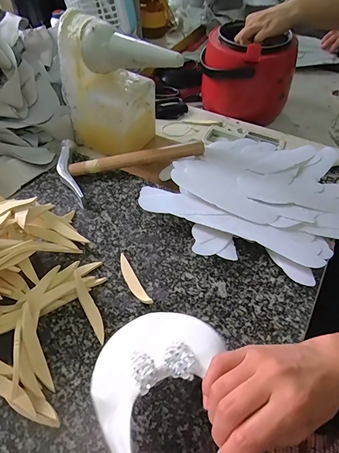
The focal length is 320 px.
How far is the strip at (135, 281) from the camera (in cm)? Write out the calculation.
Edge pixels: (120, 254), (151, 303)
Real size ≈ 7.3 cm
Size in the image = √((151 − 120)² + (303 − 254)²) = 58 px
Depth = focal length × real size / size in the image = 320 × 7.3 / 58 = 40.3 cm
